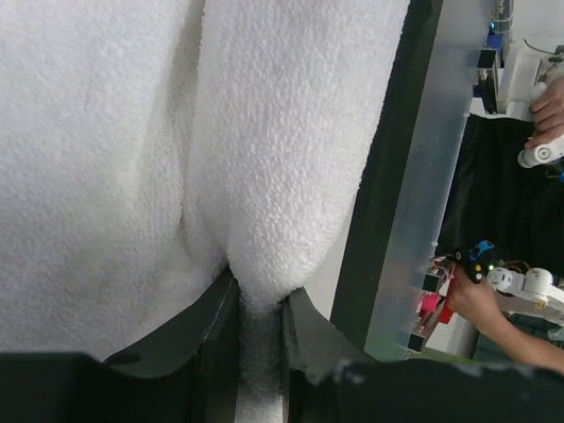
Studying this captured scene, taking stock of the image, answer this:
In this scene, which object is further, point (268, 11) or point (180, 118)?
point (180, 118)

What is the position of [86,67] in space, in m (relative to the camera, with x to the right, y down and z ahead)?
(-0.050, -0.037, 0.107)

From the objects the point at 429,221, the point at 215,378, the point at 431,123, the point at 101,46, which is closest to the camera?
the point at 215,378

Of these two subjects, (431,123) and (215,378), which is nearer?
(215,378)

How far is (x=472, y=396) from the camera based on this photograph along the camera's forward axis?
3.2 cm

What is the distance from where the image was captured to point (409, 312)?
2.353 feet

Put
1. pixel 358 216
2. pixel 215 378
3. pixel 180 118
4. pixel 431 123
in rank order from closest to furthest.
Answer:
pixel 215 378
pixel 180 118
pixel 358 216
pixel 431 123

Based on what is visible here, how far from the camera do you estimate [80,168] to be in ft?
0.36

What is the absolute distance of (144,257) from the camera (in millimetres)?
133

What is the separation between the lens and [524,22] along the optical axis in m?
2.08

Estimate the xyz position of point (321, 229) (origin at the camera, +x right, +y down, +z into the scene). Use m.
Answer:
(0.011, 0.005, 0.123)

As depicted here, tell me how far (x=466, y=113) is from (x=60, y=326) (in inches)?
31.60

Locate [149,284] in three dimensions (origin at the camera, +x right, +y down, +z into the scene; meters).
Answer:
(-0.044, 0.024, 0.137)

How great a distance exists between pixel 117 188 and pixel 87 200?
0.033ft

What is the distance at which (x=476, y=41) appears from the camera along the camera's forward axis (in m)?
0.69

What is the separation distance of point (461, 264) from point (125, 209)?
970 mm

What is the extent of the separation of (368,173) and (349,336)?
162 mm

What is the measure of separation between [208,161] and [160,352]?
6.4cm

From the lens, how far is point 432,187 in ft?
2.06

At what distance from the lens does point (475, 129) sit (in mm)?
1058

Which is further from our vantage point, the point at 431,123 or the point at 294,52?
the point at 431,123

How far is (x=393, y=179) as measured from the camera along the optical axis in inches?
15.99

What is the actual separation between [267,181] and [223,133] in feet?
0.06
